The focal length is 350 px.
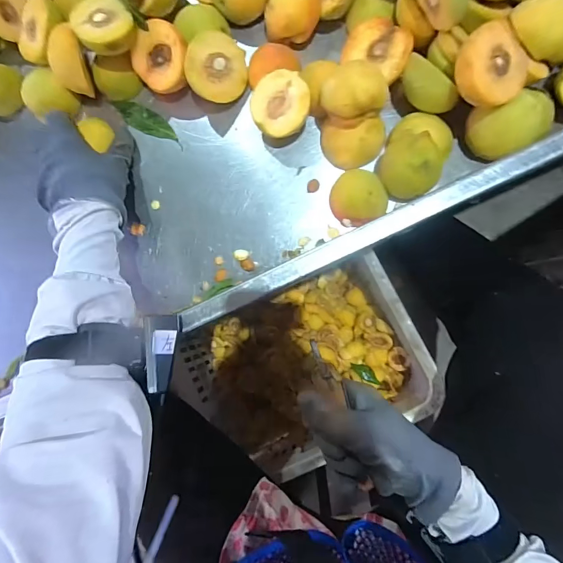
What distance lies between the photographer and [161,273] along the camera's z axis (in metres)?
0.409

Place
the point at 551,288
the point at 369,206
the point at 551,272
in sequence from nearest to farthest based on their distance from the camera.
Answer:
the point at 369,206 < the point at 551,288 < the point at 551,272

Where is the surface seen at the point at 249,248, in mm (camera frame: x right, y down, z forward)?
(-36, -38, 395)

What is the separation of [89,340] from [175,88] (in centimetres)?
28.8

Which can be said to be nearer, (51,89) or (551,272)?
(51,89)

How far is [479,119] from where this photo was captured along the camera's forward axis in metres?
0.335

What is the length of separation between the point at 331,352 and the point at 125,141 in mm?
409

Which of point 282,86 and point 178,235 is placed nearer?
point 282,86

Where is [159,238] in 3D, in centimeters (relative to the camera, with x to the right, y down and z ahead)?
(-14.2, -5.0, 41.1)

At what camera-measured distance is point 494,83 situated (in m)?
0.304

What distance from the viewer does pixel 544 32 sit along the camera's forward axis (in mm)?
318

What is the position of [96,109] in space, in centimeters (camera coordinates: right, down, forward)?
(-22.5, -20.9, 42.8)

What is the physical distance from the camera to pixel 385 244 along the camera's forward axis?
2.481 ft

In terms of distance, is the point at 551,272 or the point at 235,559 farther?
the point at 551,272

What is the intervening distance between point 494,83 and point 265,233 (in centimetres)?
25.2

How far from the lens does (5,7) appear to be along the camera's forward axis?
0.414m

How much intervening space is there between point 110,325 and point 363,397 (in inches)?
9.05

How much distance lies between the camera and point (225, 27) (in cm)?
40.3

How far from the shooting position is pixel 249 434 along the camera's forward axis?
0.625 meters

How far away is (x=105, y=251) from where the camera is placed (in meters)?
0.334

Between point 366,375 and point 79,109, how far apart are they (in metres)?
0.540

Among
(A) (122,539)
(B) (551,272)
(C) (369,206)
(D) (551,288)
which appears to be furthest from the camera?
(B) (551,272)

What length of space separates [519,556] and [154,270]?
0.415 m
